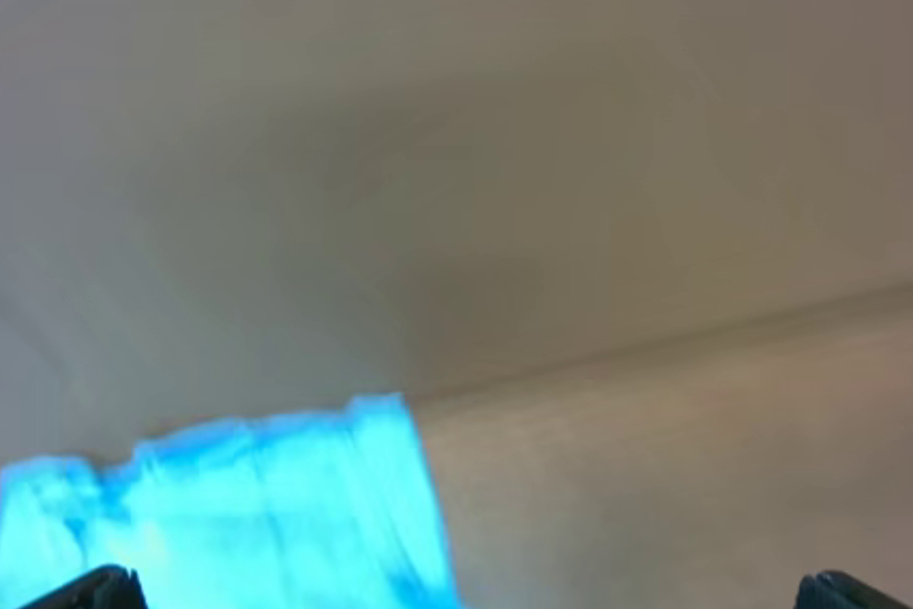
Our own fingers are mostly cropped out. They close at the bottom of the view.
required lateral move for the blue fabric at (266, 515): Left
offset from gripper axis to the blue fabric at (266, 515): 0.120 meters left and 0.187 meters down
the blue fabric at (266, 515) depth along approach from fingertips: 0.259 meters
